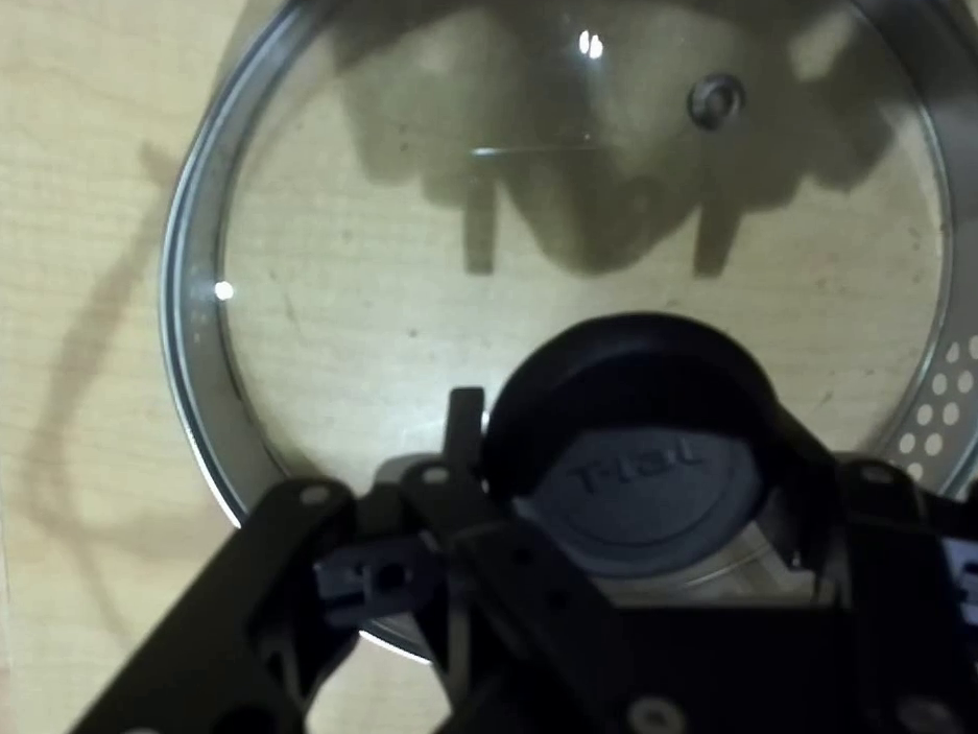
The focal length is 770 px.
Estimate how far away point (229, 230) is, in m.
0.201
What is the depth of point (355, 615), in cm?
11.6
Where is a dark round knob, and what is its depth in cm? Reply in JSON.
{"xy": [645, 494], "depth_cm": 13.2}
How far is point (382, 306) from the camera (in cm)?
20.9
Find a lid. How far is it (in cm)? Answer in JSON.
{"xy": [572, 285], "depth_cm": 20.6}
